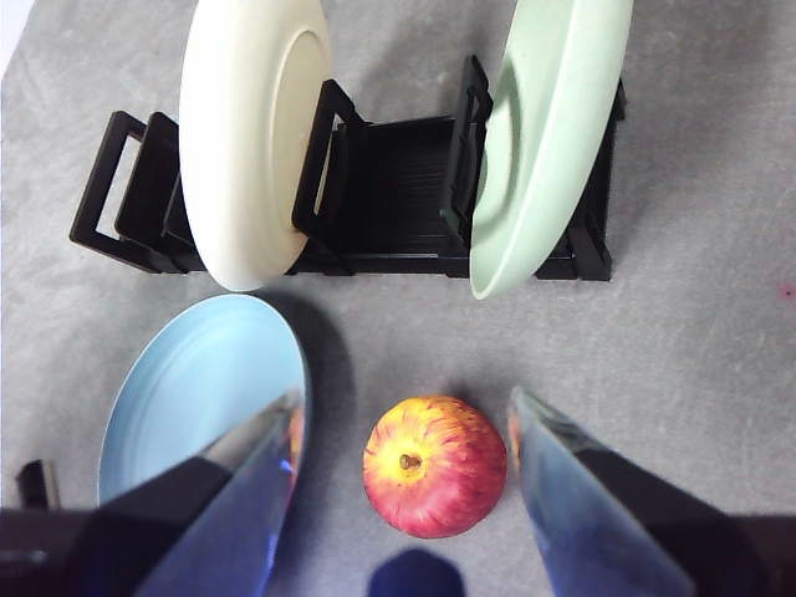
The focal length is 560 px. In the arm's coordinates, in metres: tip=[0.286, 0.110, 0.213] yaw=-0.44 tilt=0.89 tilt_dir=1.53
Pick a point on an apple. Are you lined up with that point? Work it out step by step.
Apple: at (434, 467)
Spot straight below the gripper: (565, 488)
Error right in the picture: about -0.049 m
Error up in the picture: about 0.006 m
Picture right, in the arm's axes = (cos(yaw), sin(yaw)) = (cos(-0.44), sin(-0.44)) = (0.905, -0.426)
Picture up, in the arm's axes = (-sin(yaw), cos(yaw)) = (0.426, 0.905)
Move = error right * picture right + error up * picture up = -0.049 * (0.905, -0.426) + 0.006 * (0.426, 0.905) = (-0.042, 0.026) m
Goal = tip + move = (0.286, 0.110) + (-0.042, 0.026) = (0.244, 0.136) m
Length of the move = sqrt((-0.042)^2 + 0.026^2) = 0.049 m
Lined up (within 0.02 m)? 0.049 >= 0.02, so no
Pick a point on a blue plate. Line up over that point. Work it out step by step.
Blue plate: at (200, 387)
Spot straight below the gripper: (565, 488)
Error right in the picture: about -0.270 m
Error up in the picture: about 0.083 m
Picture right, in the arm's axes = (cos(yaw), sin(yaw)) = (cos(-0.44), sin(-0.44)) = (0.905, -0.426)
Picture up, in the arm's axes = (-sin(yaw), cos(yaw)) = (0.426, 0.905)
Move = error right * picture right + error up * picture up = -0.270 * (0.905, -0.426) + 0.083 * (0.426, 0.905) = (-0.209, 0.190) m
Goal = tip + move = (0.286, 0.110) + (-0.209, 0.190) = (0.077, 0.300) m
Length of the move = sqrt((-0.209)^2 + 0.190^2) = 0.282 m
Lined up already (within 0.02 m)? 0.282 >= 0.02, so no
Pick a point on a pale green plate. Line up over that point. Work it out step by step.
Pale green plate: at (547, 138)
Spot straight below the gripper: (565, 488)
Error right in the picture: about 0.034 m, after correcting for the viewing angle (in raw pixels, the point is left of the landing spot)
Error up in the picture: about 0.094 m
Picture right, in the arm's axes = (cos(yaw), sin(yaw)) = (cos(-0.44), sin(-0.44)) = (0.905, -0.426)
Picture up, in the arm's axes = (-sin(yaw), cos(yaw)) = (0.426, 0.905)
Move = error right * picture right + error up * picture up = 0.034 * (0.905, -0.426) + 0.094 * (0.426, 0.905) = (0.071, 0.071) m
Goal = tip + move = (0.286, 0.110) + (0.071, 0.071) = (0.357, 0.181) m
Length of the move = sqrt(0.071^2 + 0.071^2) = 0.100 m
Lined up already (within 0.02 m)? 0.100 >= 0.02, so no
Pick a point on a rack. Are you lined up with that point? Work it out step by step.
Rack: at (387, 200)
Spot straight below the gripper: (565, 488)
Error right in the picture: about -0.104 m
Error up in the picture: about 0.201 m
Picture right, in the arm's axes = (cos(yaw), sin(yaw)) = (cos(-0.44), sin(-0.44)) = (0.905, -0.426)
Picture up, in the arm's axes = (-sin(yaw), cos(yaw)) = (0.426, 0.905)
Move = error right * picture right + error up * picture up = -0.104 * (0.905, -0.426) + 0.201 * (0.426, 0.905) = (-0.008, 0.226) m
Goal = tip + move = (0.286, 0.110) + (-0.008, 0.226) = (0.278, 0.336) m
Length of the move = sqrt((-0.008)^2 + 0.226^2) = 0.226 m
Lined up (within 0.02 m)? 0.226 >= 0.02, so no
